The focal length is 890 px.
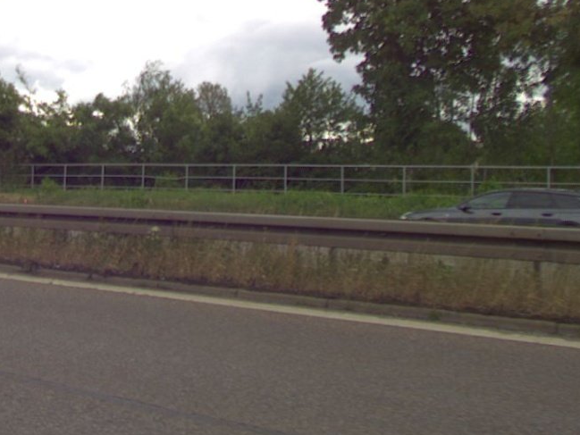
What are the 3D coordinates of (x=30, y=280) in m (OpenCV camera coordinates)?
(-2.98, 0.74, 10.14)

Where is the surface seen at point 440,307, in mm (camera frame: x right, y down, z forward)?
(1263, 766, 8646)

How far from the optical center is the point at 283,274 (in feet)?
31.9

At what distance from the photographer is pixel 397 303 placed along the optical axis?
881cm

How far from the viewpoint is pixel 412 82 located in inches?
1330

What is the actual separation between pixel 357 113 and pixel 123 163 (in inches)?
429

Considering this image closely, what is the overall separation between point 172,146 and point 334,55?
10651mm

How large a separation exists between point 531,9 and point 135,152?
18.6 metres

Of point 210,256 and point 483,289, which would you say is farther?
point 210,256

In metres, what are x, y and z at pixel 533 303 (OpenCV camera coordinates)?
(2.02, 0.70, 8.61)

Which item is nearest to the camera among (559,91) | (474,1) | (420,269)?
(420,269)

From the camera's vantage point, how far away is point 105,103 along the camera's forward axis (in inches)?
1585

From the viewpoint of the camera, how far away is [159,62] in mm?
46086

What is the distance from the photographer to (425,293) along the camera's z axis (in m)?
9.13

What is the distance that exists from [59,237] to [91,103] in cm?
3235

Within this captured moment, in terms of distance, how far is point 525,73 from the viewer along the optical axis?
3828 centimetres

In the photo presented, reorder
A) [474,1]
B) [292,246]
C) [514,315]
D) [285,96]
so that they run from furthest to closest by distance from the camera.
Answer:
1. [285,96]
2. [474,1]
3. [292,246]
4. [514,315]

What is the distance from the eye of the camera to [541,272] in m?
8.86

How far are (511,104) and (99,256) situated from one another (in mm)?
29148

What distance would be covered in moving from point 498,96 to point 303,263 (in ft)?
99.3

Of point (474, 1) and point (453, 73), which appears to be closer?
point (474, 1)

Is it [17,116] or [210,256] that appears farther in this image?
[17,116]

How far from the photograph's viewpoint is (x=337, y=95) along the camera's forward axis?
137ft
